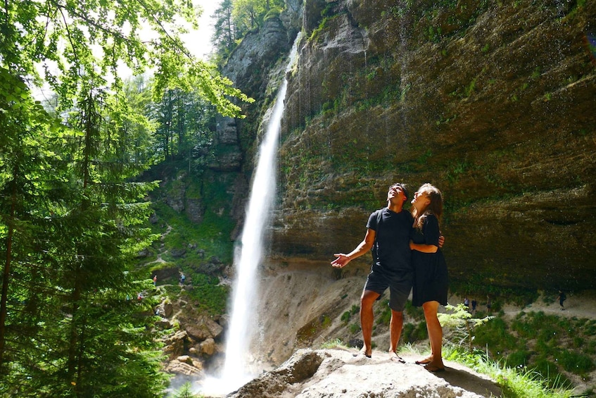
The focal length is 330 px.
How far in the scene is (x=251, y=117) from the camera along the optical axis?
1183 inches

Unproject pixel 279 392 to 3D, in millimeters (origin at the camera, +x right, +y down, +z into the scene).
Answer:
(-189, 1999, 3439)

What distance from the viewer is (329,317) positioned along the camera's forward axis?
15.6m

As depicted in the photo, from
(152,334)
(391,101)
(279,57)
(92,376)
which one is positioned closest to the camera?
(92,376)

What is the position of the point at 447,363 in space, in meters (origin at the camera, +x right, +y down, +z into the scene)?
(1.74, 1.91, 3.87)

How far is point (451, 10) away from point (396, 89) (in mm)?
3010

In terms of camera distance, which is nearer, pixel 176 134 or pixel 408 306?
pixel 408 306

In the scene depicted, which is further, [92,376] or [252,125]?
[252,125]

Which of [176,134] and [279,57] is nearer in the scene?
[279,57]

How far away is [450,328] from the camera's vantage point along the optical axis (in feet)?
32.5

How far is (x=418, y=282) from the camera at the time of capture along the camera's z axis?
3627mm

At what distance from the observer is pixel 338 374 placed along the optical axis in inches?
128

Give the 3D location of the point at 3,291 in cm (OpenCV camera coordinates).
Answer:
(-400, 125, 452)

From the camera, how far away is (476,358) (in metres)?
4.46

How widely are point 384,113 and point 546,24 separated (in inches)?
218

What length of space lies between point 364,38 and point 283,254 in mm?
13056

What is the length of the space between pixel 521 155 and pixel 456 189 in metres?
2.36

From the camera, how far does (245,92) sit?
30016 mm

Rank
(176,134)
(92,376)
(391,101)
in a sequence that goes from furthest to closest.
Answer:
1. (176,134)
2. (391,101)
3. (92,376)

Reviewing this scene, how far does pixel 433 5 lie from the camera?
993 cm

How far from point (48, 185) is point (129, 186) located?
1.38m

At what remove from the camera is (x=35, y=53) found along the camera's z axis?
5801 mm

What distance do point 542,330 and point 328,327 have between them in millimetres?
8292
